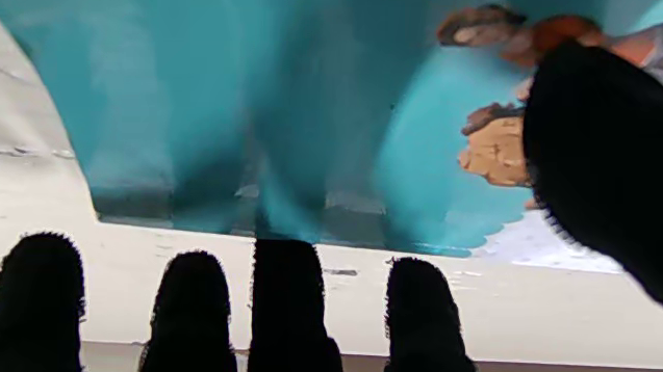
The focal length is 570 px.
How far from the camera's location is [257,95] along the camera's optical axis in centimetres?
11.1

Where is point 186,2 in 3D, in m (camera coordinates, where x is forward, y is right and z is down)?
(0.087, -0.023, -0.029)

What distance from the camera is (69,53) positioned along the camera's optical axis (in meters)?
0.101

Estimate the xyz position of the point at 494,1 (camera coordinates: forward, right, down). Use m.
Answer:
(0.084, 0.025, -0.028)

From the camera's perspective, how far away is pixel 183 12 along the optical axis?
9.0 centimetres

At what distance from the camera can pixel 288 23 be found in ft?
0.298

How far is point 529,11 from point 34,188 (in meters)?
0.145

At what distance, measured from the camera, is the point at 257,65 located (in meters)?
0.102

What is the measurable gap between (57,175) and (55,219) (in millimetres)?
40

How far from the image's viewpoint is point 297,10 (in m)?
0.088

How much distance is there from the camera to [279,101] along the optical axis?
11.3cm

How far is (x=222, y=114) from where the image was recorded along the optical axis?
0.119 metres

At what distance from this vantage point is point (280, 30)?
0.093m

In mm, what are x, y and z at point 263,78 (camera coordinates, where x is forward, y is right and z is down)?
(106, -13, -21)
